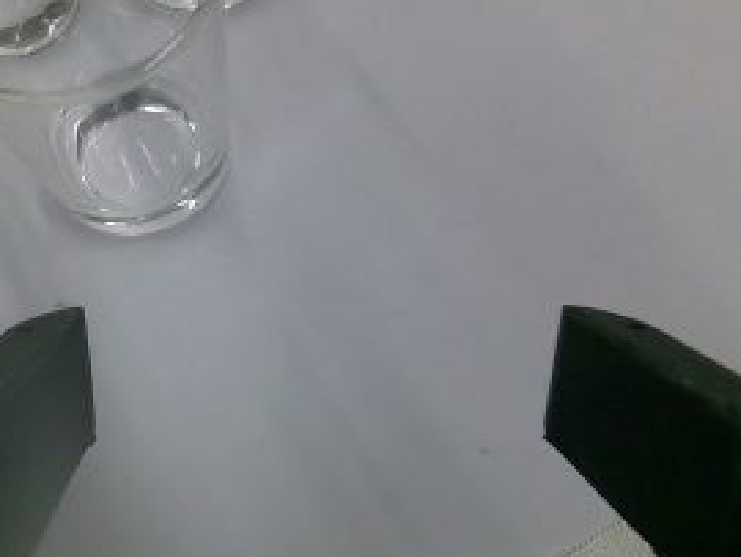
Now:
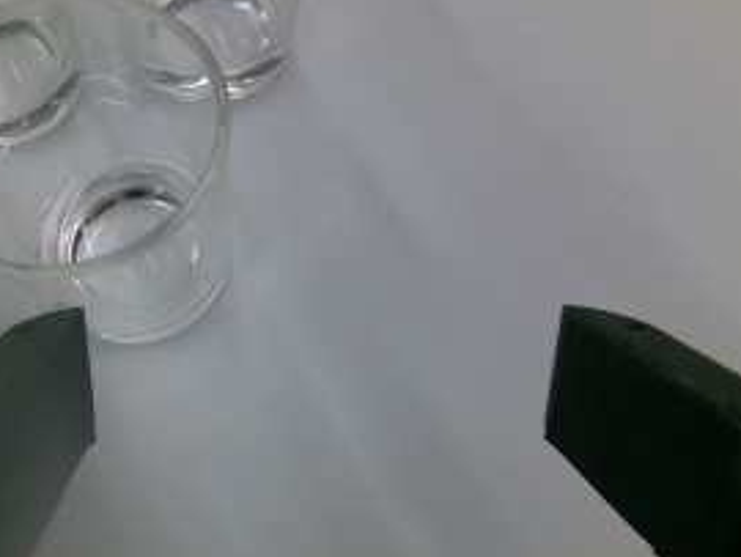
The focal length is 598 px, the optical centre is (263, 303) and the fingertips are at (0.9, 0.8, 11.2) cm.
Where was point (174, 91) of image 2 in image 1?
[170, 4]
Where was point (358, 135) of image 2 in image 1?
[352, 36]
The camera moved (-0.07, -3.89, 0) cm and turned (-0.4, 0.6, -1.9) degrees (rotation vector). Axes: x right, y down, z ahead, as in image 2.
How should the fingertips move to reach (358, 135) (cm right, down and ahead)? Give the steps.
In image 1: (352, 36)
Lens distortion: small
Without the rotation = (352, 36) rotated by (0.4, -0.6, 1.9) degrees = (355, 34)
Parallax in y = 34 - 135 = -101 px
Pixels from centre = 34 - 303 = -269 px
Depth = (focal length * move down - pixels from centre * move ahead) / parallax = (598 * (-3.89) - (-269) * 0) / (-101) = (-2326.22 - 0) / (-101) = -2326.22 / (-101) = 23.0 cm
Right of the camera = (x - centre x) * depth / focal length = (358 - 263) * 23.0 / 598 = 3.7 cm
Down from the camera = (y - centre y) * depth / focal length = (135 - 303) * 23.0 / 598 = -6.5 cm
Offset = (right, down, depth) - fingertips = (3.7, -6.5, 23.0) - (0.9, 0.8, 11.2) = (2.8, -7.3, 11.8) cm
Between the fingers? no
